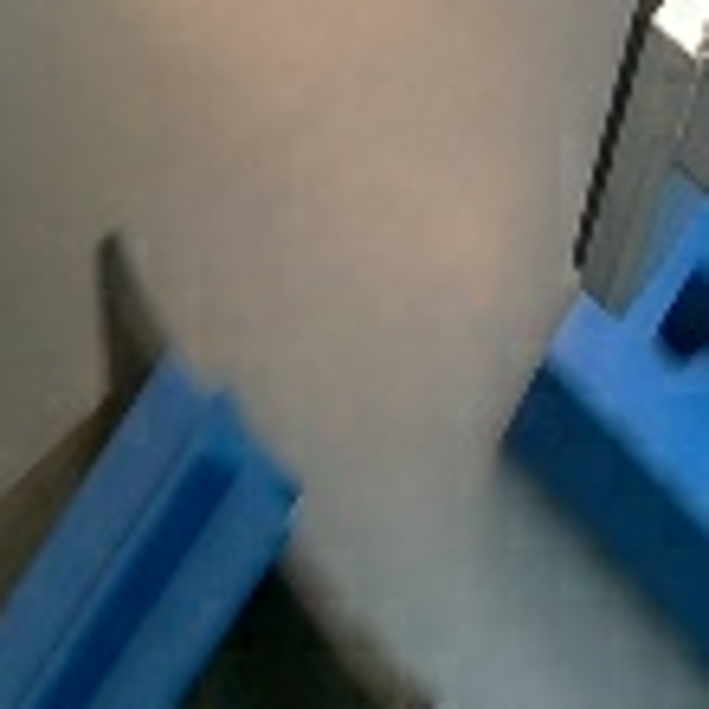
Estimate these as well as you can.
Comparing the surface at (228, 215) with the surface at (338, 699), the object at greater depth is the surface at (228, 215).
The estimated distance from the surface at (686, 512) to the surface at (331, 215) is 14 centimetres.
In camera coordinates, the surface at (647, 319) has a depth of 31 centimetres.
Comparing the surface at (686, 512) and the surface at (331, 215), the more distant object is the surface at (331, 215).
The segment joining the surface at (647, 319) and the surface at (583, 654) has a length of 8 centimetres.
The range from the camera to the surface at (531, 286) is 37 centimetres.
From the viewpoint of this photo, the surface at (583, 654) is 32 centimetres away.
A string stretched from the surface at (228, 215) to the surface at (531, 286) would measure 11 centimetres.
